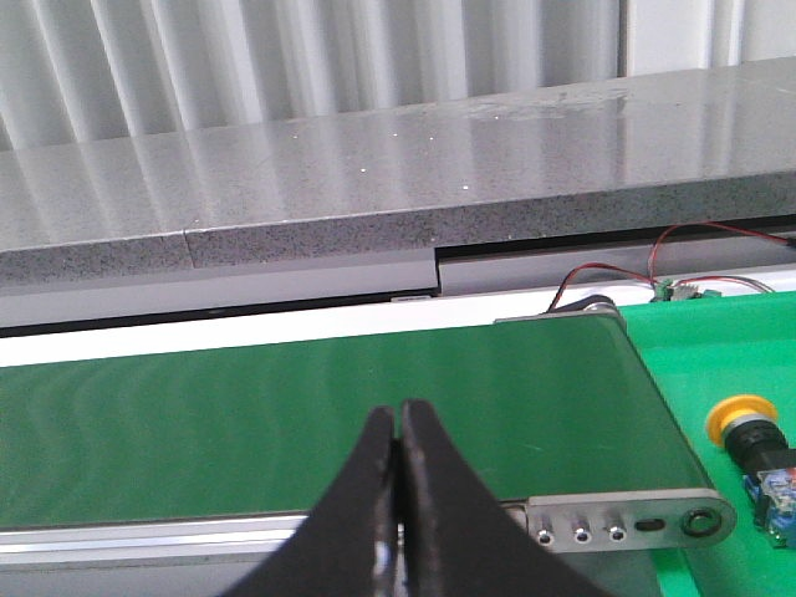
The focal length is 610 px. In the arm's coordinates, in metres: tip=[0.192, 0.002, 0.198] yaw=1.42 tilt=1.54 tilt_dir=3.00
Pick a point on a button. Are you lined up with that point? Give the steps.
Button: pixel (754, 439)
Where the gripper would land if lowered straight down: below the picture
Gap right in the picture ≈ 0.167 m
Gap up in the picture ≈ 0.179 m
Picture right, in the arm's axes = (cos(yaw), sin(yaw)) = (cos(1.42), sin(1.42)) = (0.150, 0.989)
Picture up, in the arm's axes = (-sin(yaw), cos(yaw)) = (-0.989, 0.150)
Move = gap right × picture right + gap up × picture up = 0.167 × (0.150, 0.989) + 0.179 × (-0.989, 0.150) = (-0.152, 0.192) m
Goal = tip + move = (0.192, 0.002) + (-0.152, 0.192) = (0.040, 0.194) m
Length of the move = √((-0.152)² + 0.192²) = 0.245 m
Lined up (within 0.02 m)? 0.245 ≥ 0.02, so no
